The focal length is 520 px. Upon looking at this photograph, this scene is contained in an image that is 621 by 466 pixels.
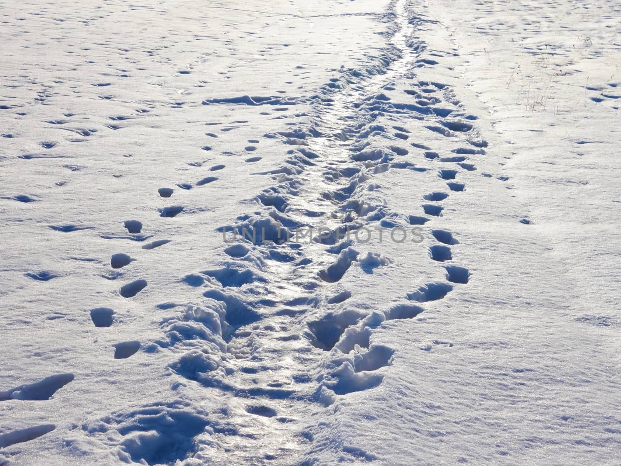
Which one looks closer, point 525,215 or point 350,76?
point 525,215

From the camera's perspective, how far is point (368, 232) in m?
4.75

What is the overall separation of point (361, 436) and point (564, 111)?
7.70 m

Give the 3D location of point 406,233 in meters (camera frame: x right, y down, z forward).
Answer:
(0.88, 0.01, 4.75)

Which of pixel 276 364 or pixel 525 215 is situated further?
pixel 525 215

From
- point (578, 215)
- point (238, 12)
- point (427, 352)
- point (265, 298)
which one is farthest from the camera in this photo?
point (238, 12)

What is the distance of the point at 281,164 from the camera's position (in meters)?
6.00

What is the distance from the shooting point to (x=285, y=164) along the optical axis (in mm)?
6027

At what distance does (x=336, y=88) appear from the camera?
9.40m

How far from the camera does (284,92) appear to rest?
8996 millimetres

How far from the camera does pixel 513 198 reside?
561 centimetres

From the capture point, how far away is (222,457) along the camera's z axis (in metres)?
2.64

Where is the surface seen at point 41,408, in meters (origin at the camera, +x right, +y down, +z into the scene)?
(-1.43, 0.94, 2.82)

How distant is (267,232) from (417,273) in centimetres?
145

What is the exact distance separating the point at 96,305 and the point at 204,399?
126 centimetres

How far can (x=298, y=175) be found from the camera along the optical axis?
594 cm

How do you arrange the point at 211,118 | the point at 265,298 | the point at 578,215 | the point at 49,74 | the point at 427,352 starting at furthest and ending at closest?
1. the point at 49,74
2. the point at 211,118
3. the point at 578,215
4. the point at 265,298
5. the point at 427,352

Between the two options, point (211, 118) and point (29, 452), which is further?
point (211, 118)

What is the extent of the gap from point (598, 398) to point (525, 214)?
8.67 feet

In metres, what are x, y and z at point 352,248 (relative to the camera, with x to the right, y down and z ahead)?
(0.36, 0.13, 4.43)

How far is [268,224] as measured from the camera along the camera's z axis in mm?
4838

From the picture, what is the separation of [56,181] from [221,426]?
391 centimetres

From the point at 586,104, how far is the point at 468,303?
22.2 feet
